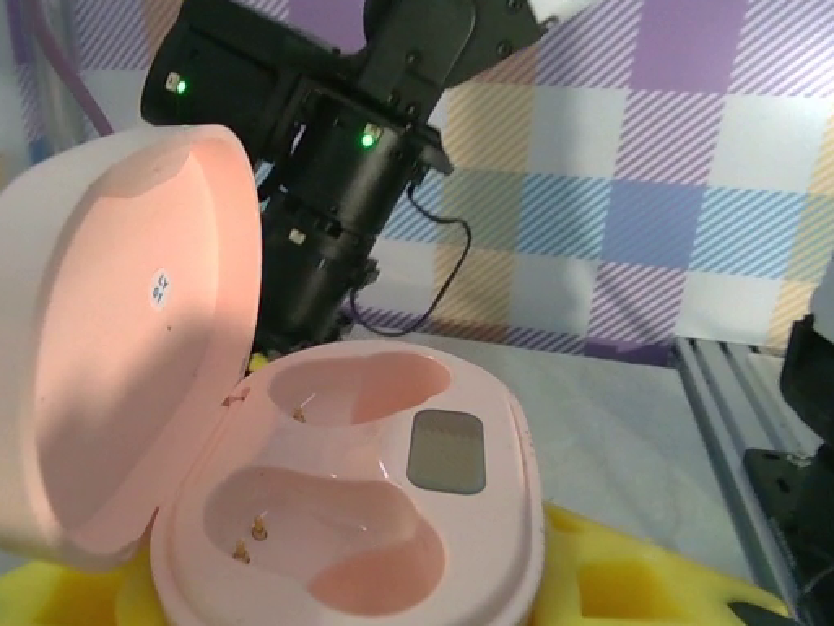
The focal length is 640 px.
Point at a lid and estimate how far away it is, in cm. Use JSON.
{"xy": [101, 311], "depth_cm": 6.7}
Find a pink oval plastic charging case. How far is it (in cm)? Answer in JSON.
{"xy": [335, 501], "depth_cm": 6.5}
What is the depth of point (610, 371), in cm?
61.1
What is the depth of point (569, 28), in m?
0.612
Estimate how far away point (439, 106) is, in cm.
67.1
